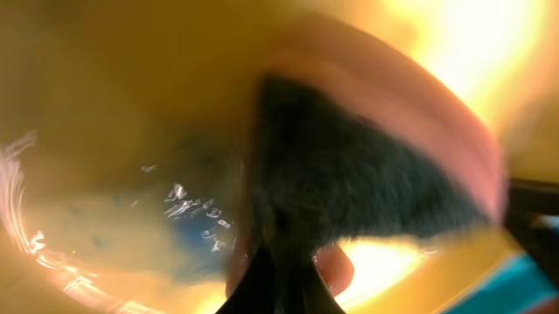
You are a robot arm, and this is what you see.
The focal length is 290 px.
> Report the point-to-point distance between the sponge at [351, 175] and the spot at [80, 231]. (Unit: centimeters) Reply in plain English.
About 8.4 cm, straight-line.
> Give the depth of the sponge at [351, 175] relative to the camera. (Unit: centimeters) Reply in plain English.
Around 9.1 cm.
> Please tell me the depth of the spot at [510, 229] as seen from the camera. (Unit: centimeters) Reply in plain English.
That's 10.5 cm.
